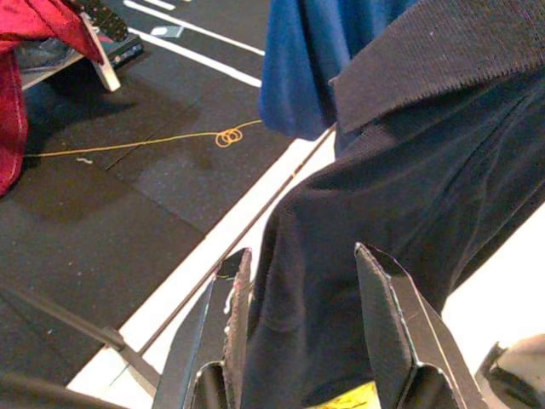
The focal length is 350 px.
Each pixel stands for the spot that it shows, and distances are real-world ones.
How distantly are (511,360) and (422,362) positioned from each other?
2.040 ft

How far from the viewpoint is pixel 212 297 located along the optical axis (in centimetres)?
8.3

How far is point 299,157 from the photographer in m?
1.179

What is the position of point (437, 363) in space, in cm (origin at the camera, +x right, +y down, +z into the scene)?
(3.2, 3.1, 6.7)

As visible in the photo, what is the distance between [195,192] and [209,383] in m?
1.062

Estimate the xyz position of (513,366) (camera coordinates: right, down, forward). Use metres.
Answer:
(0.371, 0.252, 0.531)

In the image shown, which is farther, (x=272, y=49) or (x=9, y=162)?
(x=9, y=162)

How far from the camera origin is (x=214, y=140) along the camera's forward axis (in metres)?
1.227

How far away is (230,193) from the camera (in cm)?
109.5

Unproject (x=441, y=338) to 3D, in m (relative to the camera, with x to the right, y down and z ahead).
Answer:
(0.035, 0.028, 0.072)

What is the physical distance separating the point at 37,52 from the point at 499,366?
150.9cm

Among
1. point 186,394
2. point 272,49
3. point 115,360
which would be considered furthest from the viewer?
point 115,360

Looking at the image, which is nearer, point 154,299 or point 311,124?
point 311,124

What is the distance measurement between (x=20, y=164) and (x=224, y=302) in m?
1.315

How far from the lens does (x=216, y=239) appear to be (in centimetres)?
100.0

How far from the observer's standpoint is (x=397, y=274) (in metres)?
0.088

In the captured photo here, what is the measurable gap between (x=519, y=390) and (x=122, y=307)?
33.46 inches

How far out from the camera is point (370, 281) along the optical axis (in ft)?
0.313

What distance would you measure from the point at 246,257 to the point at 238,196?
3.261 feet

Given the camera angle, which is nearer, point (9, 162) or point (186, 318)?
point (186, 318)

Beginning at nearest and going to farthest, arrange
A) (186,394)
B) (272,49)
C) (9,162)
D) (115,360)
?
1. (186,394)
2. (272,49)
3. (115,360)
4. (9,162)

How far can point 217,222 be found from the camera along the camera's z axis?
103.5 cm

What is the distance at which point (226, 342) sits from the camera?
0.234ft
